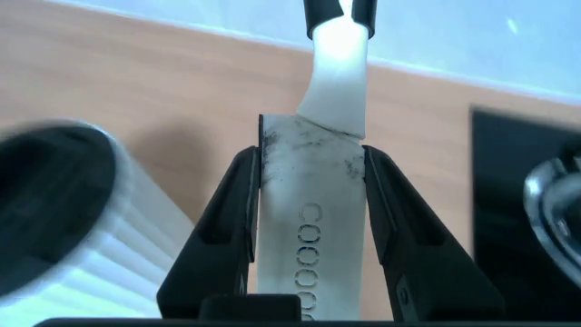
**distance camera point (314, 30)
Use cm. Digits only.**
14.0

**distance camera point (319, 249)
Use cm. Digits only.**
12.4

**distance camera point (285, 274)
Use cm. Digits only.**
12.4

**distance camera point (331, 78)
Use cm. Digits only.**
13.2

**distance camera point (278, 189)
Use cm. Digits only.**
12.4

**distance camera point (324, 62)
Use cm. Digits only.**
13.4

